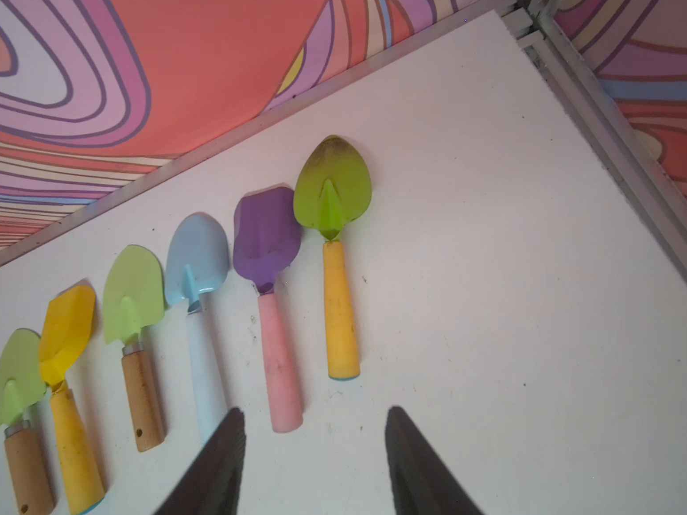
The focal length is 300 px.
fingertips to the yellow handle @ (343, 363) along approach axis (cm) = 10.7
the shovel @ (267, 238) left-right relation to gripper = left
the yellow handle @ (343, 363) left/right of gripper = right
the shovel @ (267, 238) ahead of fingertips along the gripper's axis (cm) = 18.3
